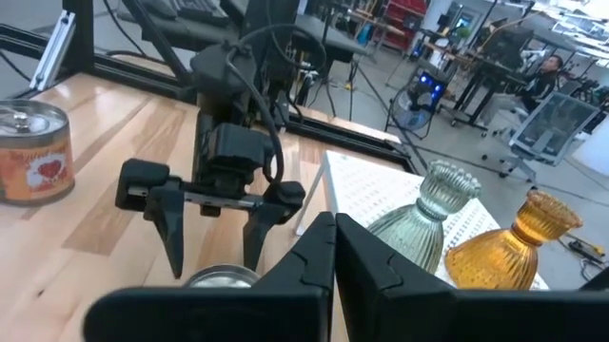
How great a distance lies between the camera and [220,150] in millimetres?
260

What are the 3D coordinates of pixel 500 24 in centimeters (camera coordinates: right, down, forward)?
(257.9, -196.9, 406.6)

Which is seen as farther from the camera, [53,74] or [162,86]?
[162,86]

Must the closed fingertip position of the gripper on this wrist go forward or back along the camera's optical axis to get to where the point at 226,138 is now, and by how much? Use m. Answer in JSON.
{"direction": "forward", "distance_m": 0.154}

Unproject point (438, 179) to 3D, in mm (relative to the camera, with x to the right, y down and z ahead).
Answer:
(86, 4, 200)

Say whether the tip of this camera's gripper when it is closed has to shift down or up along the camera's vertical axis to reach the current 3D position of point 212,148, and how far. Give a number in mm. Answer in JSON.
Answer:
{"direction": "up", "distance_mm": 40}

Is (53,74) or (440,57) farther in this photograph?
(440,57)

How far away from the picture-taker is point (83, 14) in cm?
55.1

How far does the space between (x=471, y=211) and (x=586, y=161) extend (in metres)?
5.44

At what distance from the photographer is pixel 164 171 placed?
27.5cm

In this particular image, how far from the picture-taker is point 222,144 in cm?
26.1

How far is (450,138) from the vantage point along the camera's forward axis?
385.6 centimetres

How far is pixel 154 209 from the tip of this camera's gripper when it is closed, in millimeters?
202

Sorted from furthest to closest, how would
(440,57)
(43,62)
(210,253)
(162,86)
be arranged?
(440,57) > (162,86) > (43,62) > (210,253)

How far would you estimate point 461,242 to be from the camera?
0.32 meters

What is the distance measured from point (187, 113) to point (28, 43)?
1.043 ft

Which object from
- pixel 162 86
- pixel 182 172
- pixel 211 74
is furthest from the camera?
pixel 162 86

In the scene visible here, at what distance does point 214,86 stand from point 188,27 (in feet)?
2.38

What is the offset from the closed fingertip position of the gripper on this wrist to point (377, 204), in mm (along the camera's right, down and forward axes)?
(63, 13, 208)

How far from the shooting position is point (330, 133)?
74.0cm

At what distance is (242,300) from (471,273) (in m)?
0.27

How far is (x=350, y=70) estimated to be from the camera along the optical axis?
13.630ft

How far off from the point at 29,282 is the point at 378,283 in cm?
34.4

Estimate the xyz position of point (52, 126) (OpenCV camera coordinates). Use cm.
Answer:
(-25.8, -4.8, 31.6)

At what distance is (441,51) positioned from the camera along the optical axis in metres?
4.07

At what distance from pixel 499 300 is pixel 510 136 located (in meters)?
4.49

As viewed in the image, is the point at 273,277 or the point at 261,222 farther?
the point at 261,222
